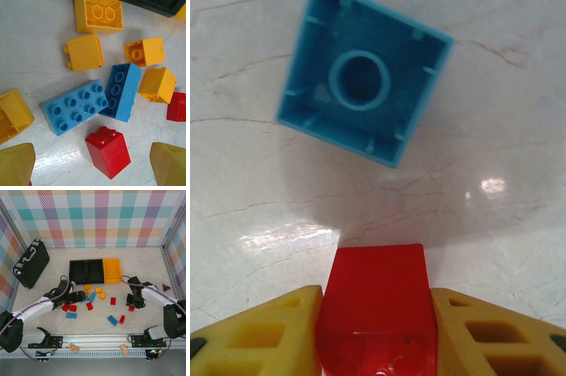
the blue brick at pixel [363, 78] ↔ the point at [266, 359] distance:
72 millimetres
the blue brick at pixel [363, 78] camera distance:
87 millimetres
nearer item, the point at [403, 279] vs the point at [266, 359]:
The point at [266, 359]
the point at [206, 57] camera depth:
88 millimetres
